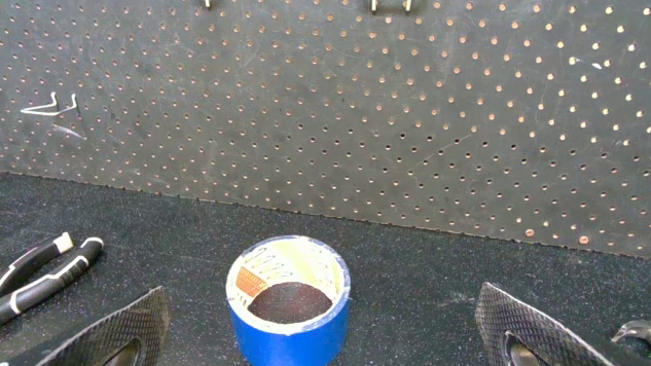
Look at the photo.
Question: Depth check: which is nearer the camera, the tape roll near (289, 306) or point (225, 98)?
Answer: The tape roll near (289, 306).

